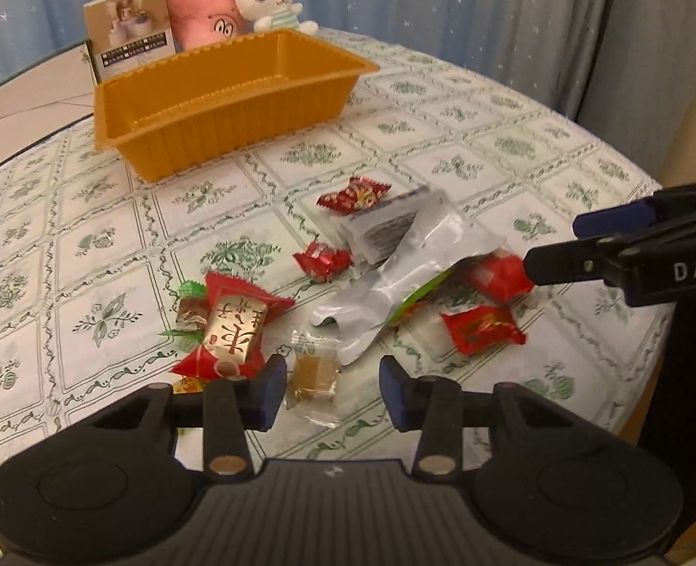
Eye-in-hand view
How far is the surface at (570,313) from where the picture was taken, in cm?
~20 cm
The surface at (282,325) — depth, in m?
~0.20 m
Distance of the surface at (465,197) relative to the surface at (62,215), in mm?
~364 mm
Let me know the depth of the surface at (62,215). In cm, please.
~26 cm
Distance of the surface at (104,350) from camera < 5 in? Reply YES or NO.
NO
